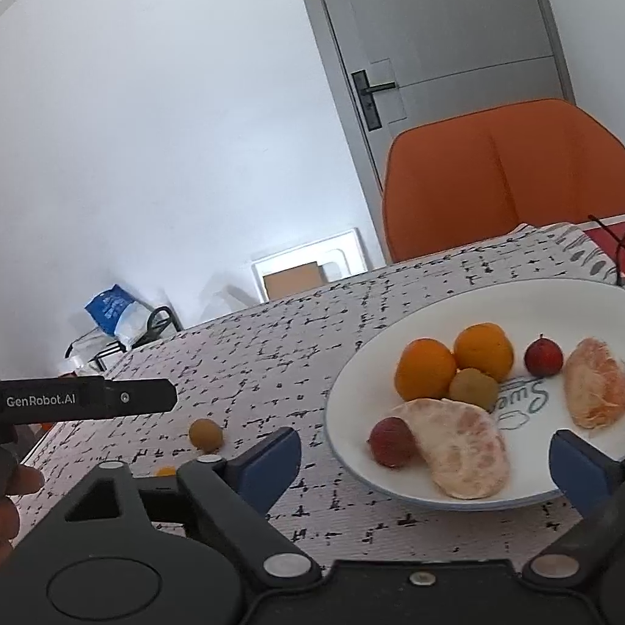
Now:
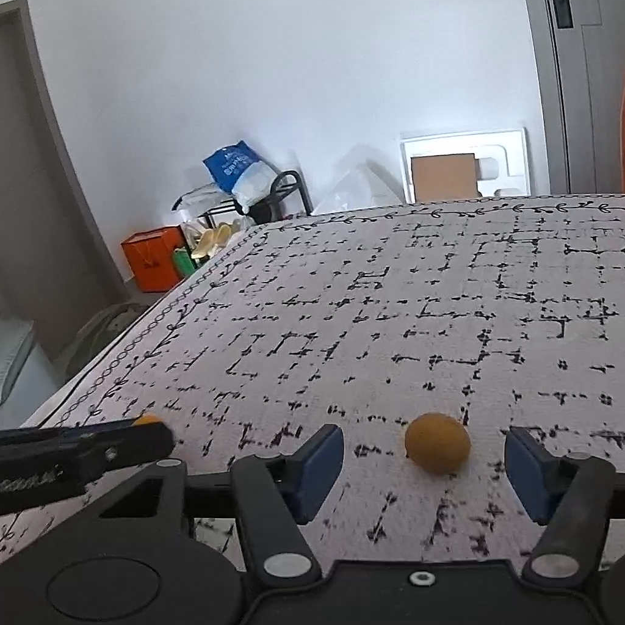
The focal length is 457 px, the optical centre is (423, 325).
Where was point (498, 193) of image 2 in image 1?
hidden
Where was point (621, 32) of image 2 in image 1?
[424, 120]
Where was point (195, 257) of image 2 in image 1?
hidden
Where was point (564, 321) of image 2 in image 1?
[289, 363]
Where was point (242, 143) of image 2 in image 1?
[116, 286]
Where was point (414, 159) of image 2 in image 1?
[266, 277]
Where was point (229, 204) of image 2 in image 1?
[114, 345]
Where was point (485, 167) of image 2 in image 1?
[329, 272]
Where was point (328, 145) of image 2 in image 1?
[191, 277]
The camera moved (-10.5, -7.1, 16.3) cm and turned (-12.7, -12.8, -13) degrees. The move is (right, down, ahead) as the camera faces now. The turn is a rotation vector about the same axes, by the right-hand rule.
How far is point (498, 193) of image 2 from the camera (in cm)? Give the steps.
Same point in image 1: hidden, so can't triangulate
Depth ≈ 162.7 cm
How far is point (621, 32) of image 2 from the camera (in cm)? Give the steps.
Same point in image 1: (424, 120)
Lens distortion: too large to triangulate
Depth ≈ 116.6 cm
